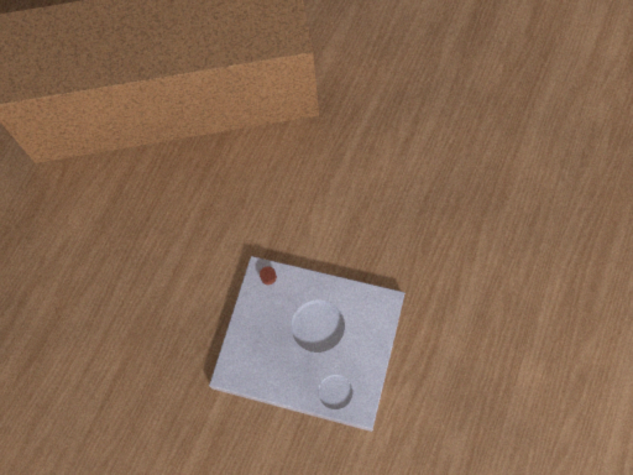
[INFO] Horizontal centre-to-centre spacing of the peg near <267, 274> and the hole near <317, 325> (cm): 5.6
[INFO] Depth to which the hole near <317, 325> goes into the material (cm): 0.9
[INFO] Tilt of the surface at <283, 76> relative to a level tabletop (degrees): 90
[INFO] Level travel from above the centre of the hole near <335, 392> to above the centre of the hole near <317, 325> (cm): 5.3
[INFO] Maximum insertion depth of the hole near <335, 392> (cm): 0.4
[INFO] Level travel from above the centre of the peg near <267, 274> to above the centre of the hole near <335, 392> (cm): 10.5
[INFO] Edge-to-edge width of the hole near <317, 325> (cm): 4.2
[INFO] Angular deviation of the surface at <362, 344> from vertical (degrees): 90
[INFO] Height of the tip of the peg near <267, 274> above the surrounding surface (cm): 0.8
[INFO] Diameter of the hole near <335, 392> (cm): 2.6
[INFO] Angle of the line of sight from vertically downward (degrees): 23
